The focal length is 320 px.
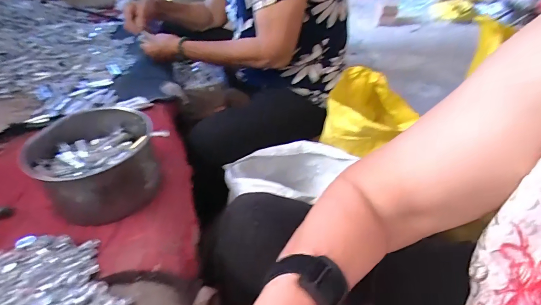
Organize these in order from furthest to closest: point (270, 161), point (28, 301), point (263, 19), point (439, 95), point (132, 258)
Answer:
point (439, 95)
point (263, 19)
point (270, 161)
point (132, 258)
point (28, 301)

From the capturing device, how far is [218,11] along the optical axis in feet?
3.059

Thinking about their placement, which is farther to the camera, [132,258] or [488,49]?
[488,49]

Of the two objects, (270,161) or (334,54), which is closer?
(270,161)

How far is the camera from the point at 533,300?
215 millimetres

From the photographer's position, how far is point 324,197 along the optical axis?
0.305m

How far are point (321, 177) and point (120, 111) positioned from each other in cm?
39.0

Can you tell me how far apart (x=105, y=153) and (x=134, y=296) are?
0.190 metres

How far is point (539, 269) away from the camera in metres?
0.221

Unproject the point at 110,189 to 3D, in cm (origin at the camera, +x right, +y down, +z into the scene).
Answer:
(-17.8, 4.1, 35.6)

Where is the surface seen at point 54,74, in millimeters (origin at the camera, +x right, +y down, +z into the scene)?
(-468, -168, 695)

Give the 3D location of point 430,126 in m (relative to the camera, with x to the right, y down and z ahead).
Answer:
(0.126, -0.021, 0.253)

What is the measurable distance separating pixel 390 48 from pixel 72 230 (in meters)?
2.271

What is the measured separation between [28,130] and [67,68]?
0.743 ft

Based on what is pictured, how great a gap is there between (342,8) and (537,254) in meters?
0.649

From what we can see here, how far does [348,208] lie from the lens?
284 millimetres

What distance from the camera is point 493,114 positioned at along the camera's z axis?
0.675ft

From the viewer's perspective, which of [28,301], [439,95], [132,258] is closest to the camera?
[28,301]

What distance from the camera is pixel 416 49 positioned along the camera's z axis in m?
2.195

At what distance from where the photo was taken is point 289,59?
0.764 meters

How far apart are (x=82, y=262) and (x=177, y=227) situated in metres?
0.102

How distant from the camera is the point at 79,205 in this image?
36.5 centimetres

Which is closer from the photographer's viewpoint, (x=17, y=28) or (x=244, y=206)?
(x=244, y=206)
